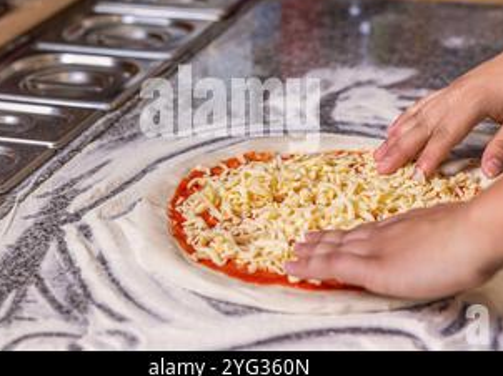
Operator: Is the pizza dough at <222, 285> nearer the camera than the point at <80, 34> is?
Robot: yes
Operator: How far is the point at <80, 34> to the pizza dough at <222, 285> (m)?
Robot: They're about 0.69 m apart.
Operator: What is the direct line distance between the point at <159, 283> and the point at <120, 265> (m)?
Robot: Around 0.05 m, point to point.
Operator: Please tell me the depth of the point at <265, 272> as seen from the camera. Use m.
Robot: Maybe 1.41 m.
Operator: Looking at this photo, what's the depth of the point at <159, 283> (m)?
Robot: I'd estimate 1.41 m.
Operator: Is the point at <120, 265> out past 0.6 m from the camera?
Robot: yes
